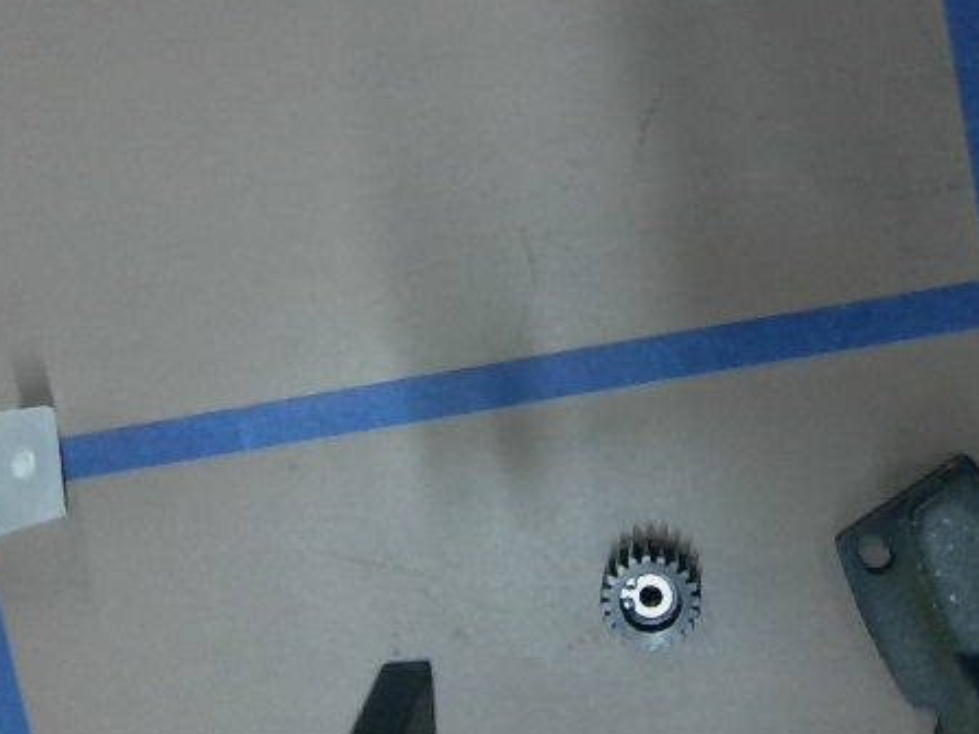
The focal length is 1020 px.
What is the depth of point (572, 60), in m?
0.22
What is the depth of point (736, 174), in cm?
21.6
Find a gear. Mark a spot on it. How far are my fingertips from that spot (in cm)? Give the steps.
Where the fingertips would meet: at (684, 694), depth ≈ 16.0 cm
Gear: at (651, 590), depth ≈ 22.5 cm
Forward = object depth - fingertip depth = 22.5 - 16.0 = 6.5 cm
Right of the fingertips ≈ -0.2 cm
Down from the fingertips ≈ 0.0 cm
Straight-line distance = √(forward² + right² + down²) = √(6.5² + (-0.2)² + 0.0²) = 6.5 cm
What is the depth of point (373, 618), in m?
0.23
